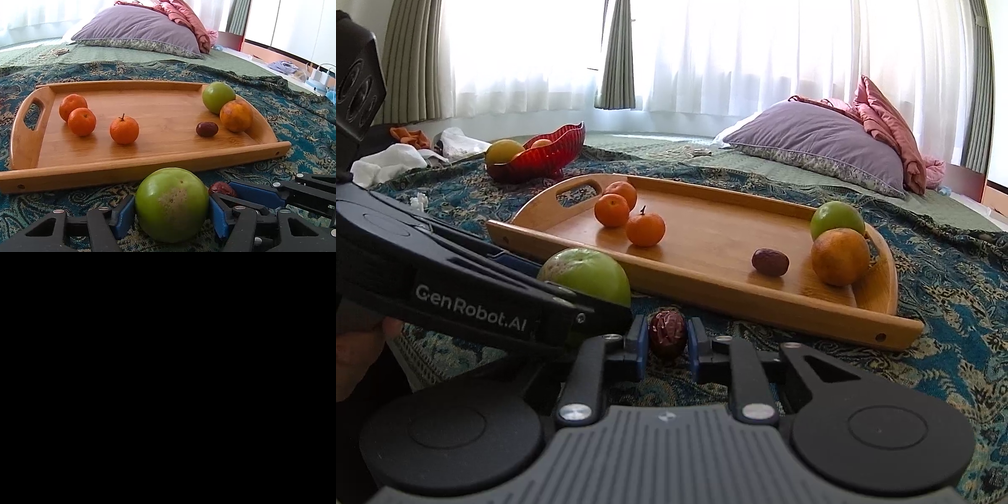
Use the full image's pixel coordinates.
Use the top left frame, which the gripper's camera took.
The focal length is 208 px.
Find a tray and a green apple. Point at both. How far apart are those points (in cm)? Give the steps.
Tray: at (146, 165), depth ≈ 19.2 cm
Green apple: at (172, 204), depth ≈ 12.5 cm
Difference in the image plane ≈ 3.1 cm
Depth difference = 19.2 - 12.5 = 6.7 cm
Total distance = √(difference in the image plane² + depth difference²) = √(3.1² + 6.7²) = 7.4 cm
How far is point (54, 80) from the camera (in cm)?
41.1
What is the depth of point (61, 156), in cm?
20.6
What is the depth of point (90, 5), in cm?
124.2
